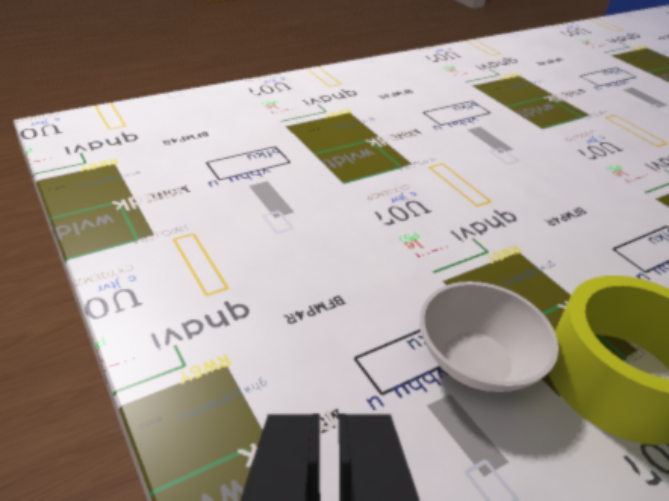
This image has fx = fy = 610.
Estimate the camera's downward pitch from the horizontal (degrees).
40 degrees
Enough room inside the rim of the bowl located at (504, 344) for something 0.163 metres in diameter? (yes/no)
No
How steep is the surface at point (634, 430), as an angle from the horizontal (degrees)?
90 degrees
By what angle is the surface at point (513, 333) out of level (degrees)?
50 degrees
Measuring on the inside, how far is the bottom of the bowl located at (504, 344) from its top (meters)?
0.028 metres
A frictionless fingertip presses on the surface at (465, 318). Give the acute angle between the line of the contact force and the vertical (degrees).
48 degrees
